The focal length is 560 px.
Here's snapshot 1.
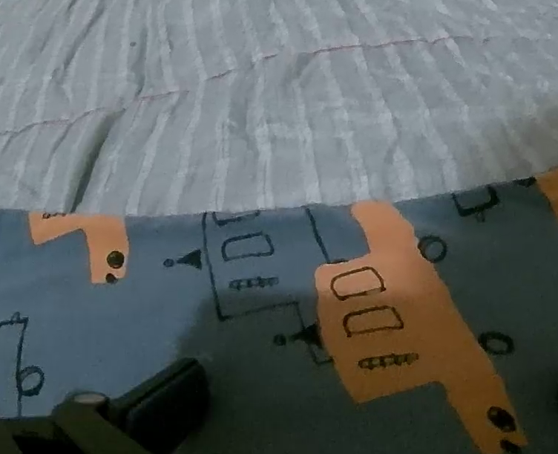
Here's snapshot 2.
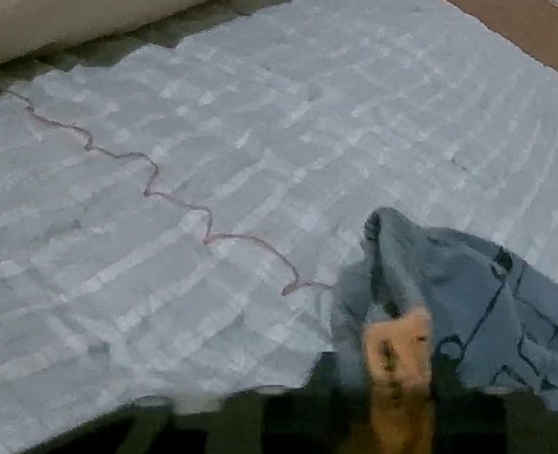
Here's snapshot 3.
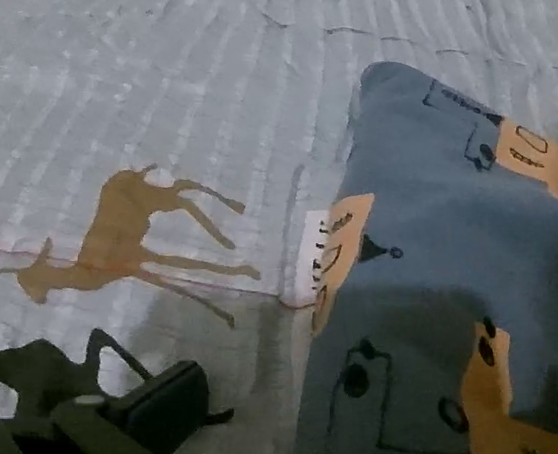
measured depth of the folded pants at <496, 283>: 0.159 m
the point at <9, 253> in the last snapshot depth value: 0.189 m
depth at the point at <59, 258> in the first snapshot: 0.193 m
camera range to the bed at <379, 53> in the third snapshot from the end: 0.290 m
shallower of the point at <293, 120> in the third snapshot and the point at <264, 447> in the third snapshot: the point at <264, 447> in the third snapshot
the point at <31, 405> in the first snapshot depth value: 0.151 m
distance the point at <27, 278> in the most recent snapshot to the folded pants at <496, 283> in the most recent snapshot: 0.158 m
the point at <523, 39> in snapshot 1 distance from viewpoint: 0.294 m
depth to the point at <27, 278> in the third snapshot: 0.181 m
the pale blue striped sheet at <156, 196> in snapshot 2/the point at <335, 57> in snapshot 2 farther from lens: the point at <335, 57> in snapshot 2
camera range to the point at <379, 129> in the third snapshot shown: 0.206 m
